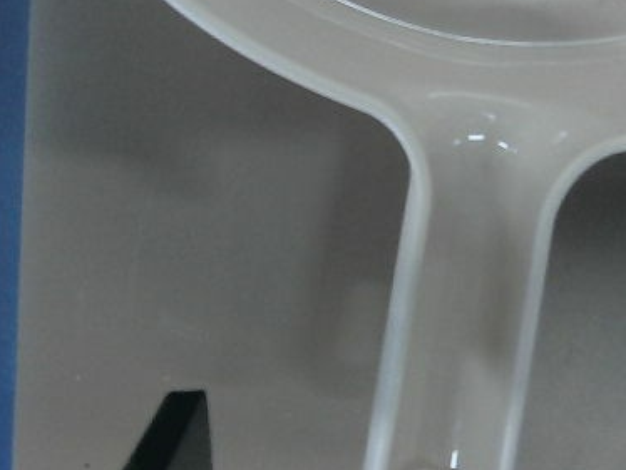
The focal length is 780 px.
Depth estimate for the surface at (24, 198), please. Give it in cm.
23.4
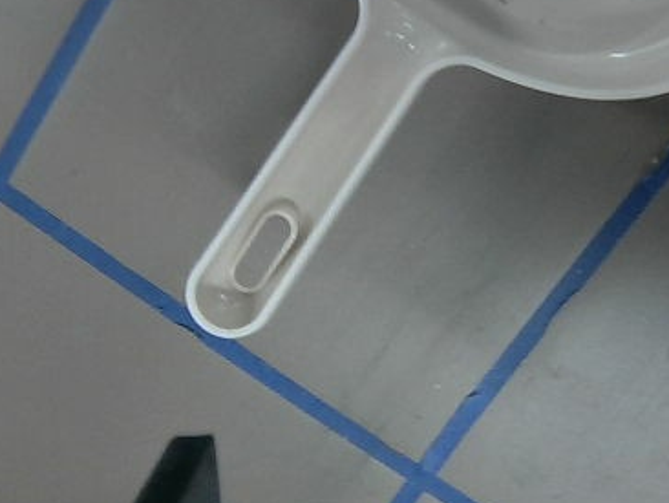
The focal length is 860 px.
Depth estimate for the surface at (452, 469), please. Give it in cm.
40.2
